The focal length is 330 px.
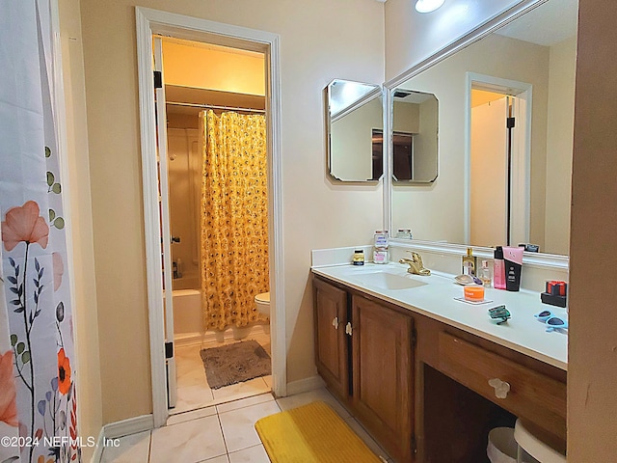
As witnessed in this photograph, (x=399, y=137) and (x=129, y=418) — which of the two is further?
(x=399, y=137)

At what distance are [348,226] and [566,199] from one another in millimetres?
1211

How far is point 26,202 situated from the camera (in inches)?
24.6

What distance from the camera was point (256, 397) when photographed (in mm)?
2117

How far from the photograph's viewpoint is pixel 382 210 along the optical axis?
93.9 inches

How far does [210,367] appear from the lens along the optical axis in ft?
8.39

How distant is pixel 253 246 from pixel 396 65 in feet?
6.34

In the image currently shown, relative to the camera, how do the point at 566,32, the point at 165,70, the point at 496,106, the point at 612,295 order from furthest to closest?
the point at 165,70 > the point at 496,106 > the point at 566,32 > the point at 612,295

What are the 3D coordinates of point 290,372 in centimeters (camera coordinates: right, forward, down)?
(-12, 216, 91)

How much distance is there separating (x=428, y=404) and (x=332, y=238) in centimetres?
116

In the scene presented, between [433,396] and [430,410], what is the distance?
0.18 feet

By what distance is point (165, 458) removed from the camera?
1608mm

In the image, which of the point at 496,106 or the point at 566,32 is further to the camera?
the point at 496,106

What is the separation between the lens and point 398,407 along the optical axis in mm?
1386

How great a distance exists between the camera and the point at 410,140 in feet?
7.22

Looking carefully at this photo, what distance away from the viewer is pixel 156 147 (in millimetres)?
1845

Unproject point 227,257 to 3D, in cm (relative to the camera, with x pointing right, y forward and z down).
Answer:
(-76, 310, 24)

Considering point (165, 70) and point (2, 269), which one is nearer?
point (2, 269)

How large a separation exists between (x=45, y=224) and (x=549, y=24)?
1.87 meters

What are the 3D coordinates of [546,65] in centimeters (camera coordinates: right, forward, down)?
(99, 140, -70)

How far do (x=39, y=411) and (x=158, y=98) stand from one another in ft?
5.45

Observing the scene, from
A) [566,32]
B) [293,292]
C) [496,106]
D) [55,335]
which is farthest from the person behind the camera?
[293,292]

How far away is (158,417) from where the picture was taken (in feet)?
6.07
